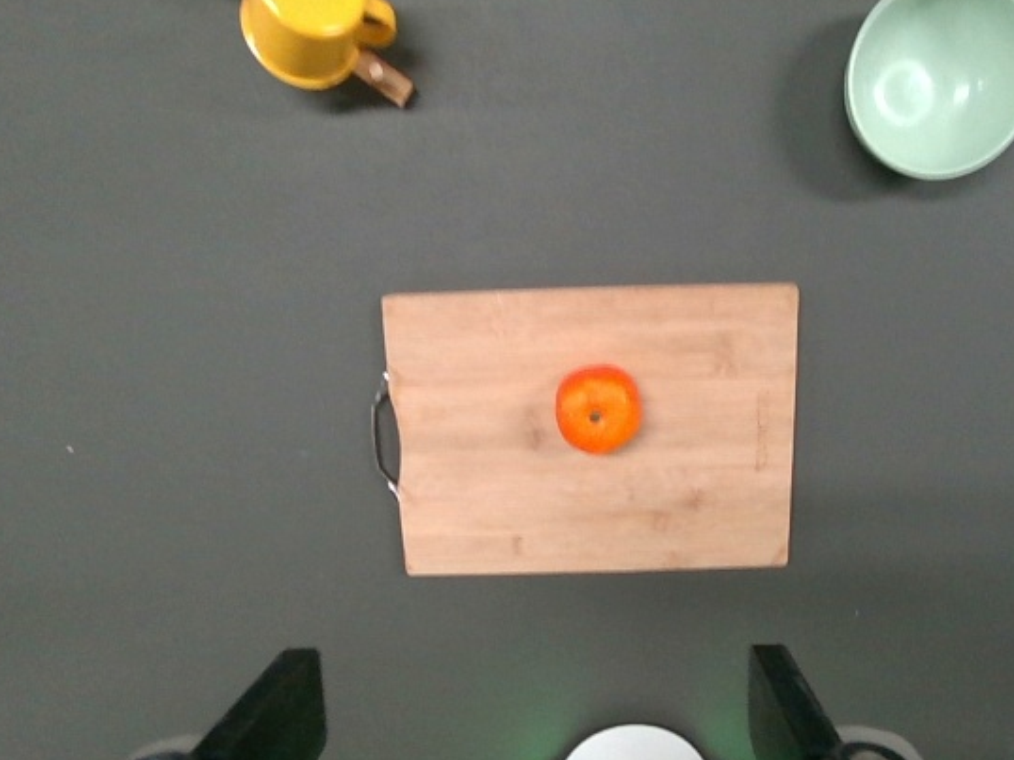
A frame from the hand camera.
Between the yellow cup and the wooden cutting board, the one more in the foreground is the yellow cup.
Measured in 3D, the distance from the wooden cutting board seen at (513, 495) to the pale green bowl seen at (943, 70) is 465 mm.
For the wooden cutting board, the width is 324 mm.
